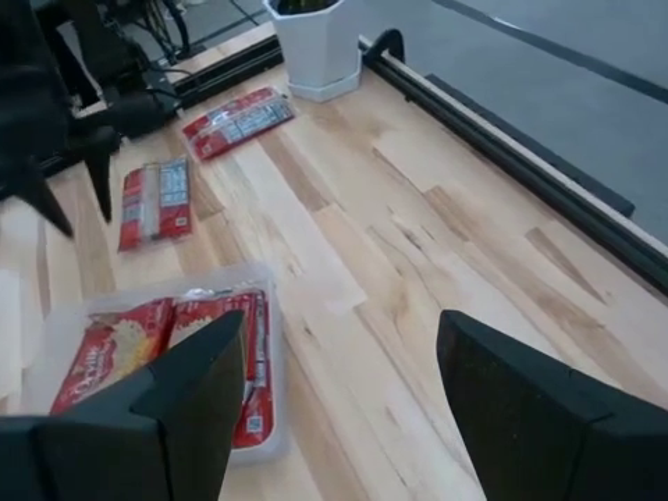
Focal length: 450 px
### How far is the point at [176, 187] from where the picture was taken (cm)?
65.3

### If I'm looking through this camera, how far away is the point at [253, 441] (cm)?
37.4

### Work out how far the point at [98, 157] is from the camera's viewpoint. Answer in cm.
38.8

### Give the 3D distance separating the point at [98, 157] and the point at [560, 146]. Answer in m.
1.931

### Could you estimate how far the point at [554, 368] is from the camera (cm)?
7.6

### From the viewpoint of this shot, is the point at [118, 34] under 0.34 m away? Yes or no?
No

